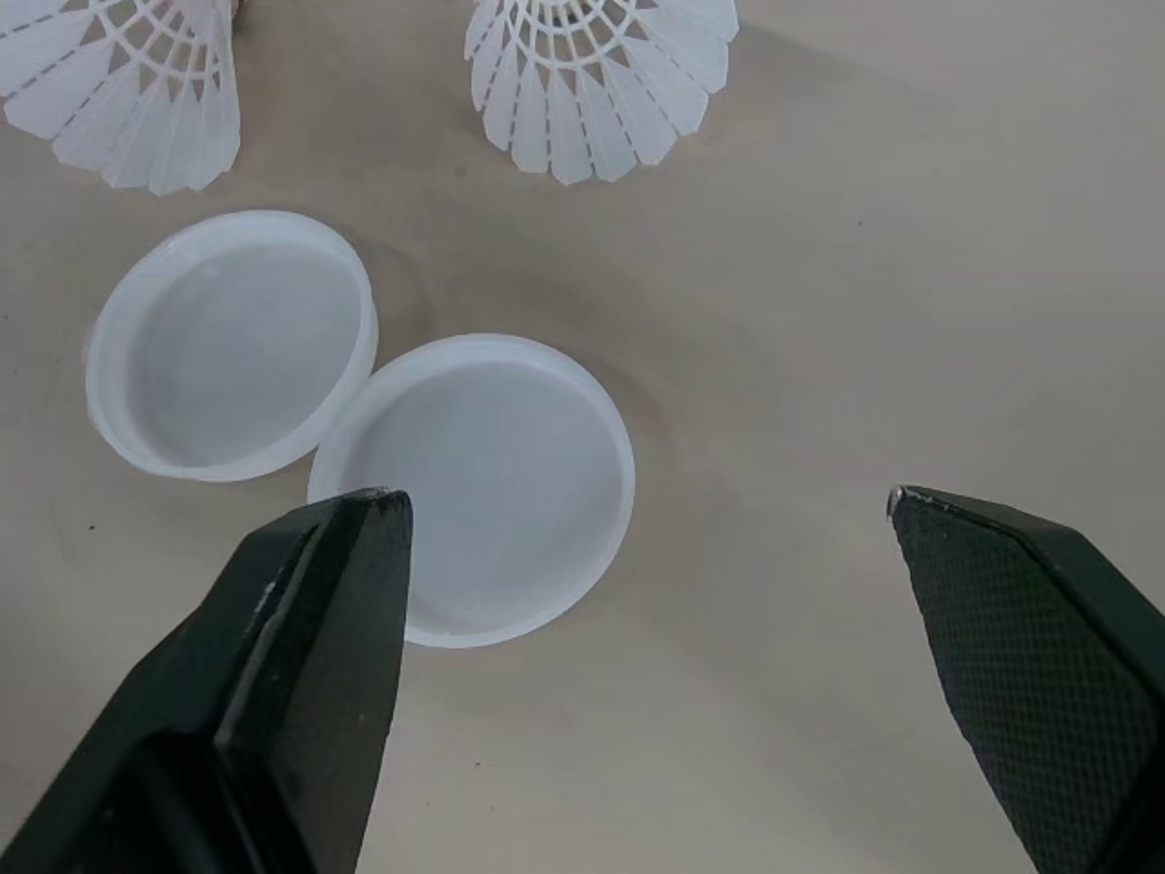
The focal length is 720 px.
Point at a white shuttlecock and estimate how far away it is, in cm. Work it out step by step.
Position in the image: (588, 86)
Edge pixels: (472, 91), (714, 91)
Apparent size = 714 - 472 = 242 px
Real size: about 6.6 cm
Depth = focal length * real size / apparent size = 720 * 6.6 / 242 = 19.6 cm
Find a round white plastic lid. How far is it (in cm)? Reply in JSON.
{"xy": [503, 441], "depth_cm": 15.0}
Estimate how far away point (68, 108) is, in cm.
19.2
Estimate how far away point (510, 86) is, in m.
0.194
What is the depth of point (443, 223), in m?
0.178
